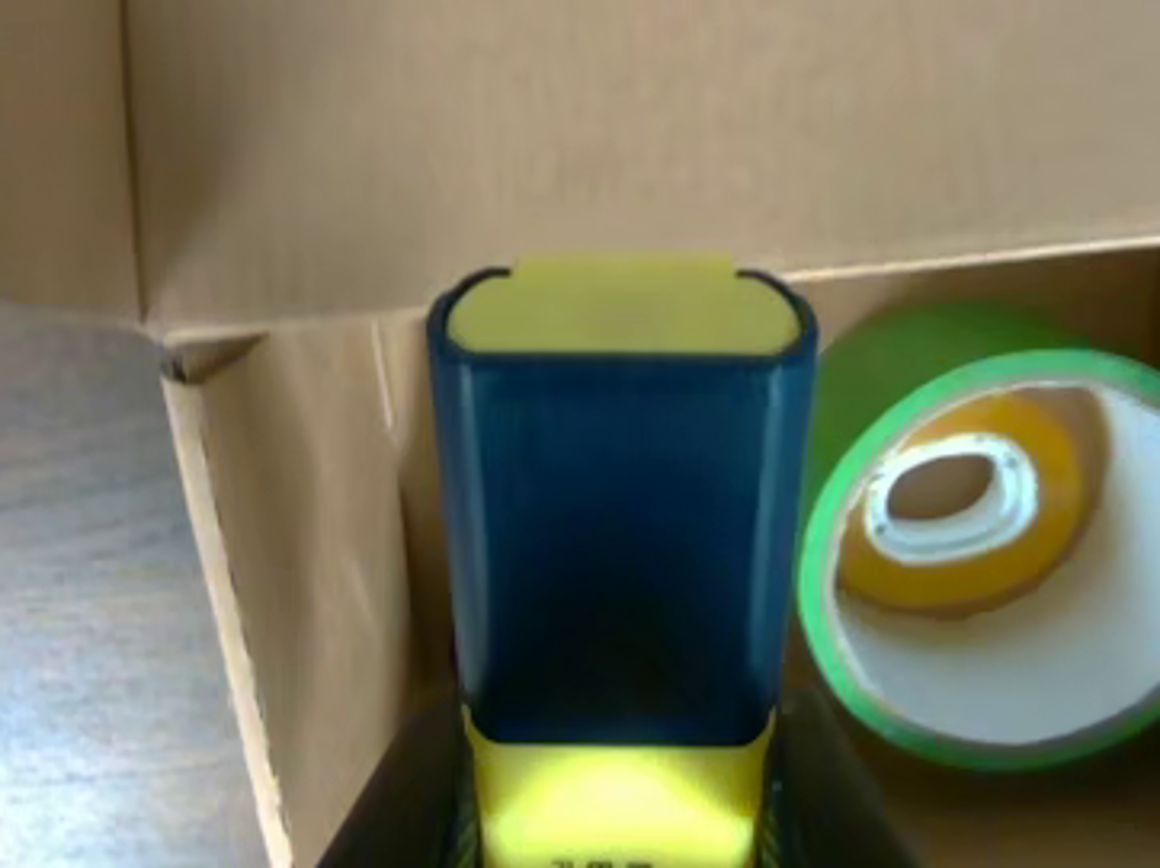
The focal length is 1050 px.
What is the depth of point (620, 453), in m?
0.069
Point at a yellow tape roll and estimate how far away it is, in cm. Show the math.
Location: (943, 565)
Opposite edges: (891, 607), (1053, 417)
Apparent span = √((1053 − 891)² + (607 − 417)²) = 250 px
Actual span ≈ 5.8 cm
Distance from the camera = focal length × actual span ÷ apparent span = 1050 × 5.8 ÷ 250 = 24.4 cm
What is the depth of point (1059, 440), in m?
0.236
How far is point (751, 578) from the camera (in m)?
0.073
